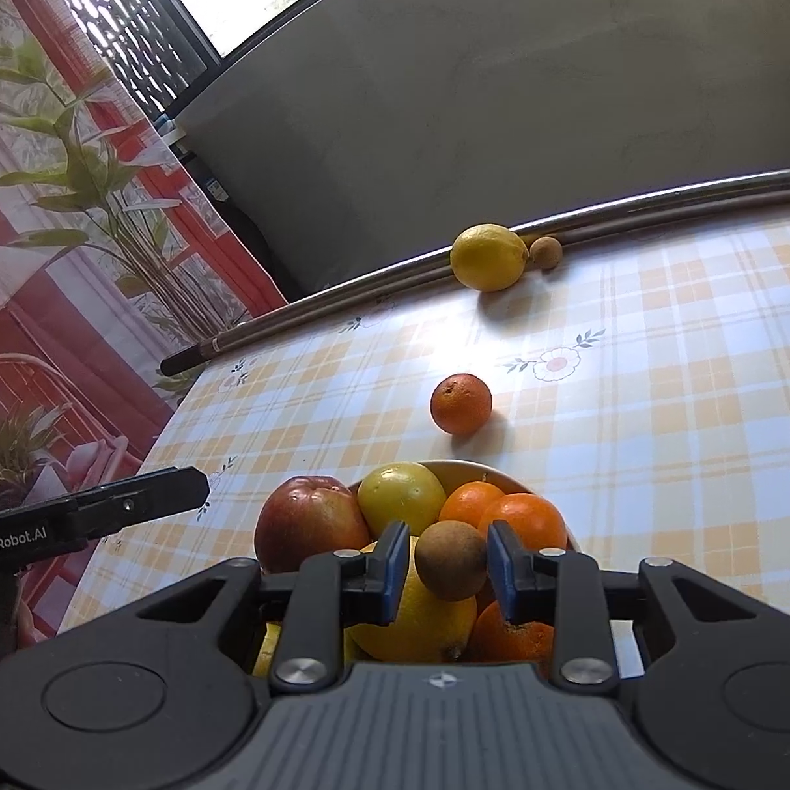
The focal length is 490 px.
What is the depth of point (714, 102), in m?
0.956
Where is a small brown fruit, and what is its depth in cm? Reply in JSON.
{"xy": [451, 550], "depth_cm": 12.2}
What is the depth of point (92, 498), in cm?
15.0
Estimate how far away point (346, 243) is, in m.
1.647
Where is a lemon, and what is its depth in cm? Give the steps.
Location: (487, 256)
Edge pixels: (452, 246), (523, 269)
Span in the image = √((523 − 452)² + (269 − 246)²) = 75 px
True span ≈ 6.0 cm
Distance = focal length × true span ÷ span in the image = 490 × 6.0 ÷ 75 = 39.2 cm
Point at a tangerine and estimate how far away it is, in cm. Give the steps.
Location: (538, 523)
Edge pixels: (485, 509), (565, 530)
Span in the image = √((565 − 485)² + (530 − 509)²) = 83 px
True span ≈ 3.3 cm
Distance = focal length × true span ÷ span in the image = 490 × 3.3 ÷ 83 = 19.5 cm
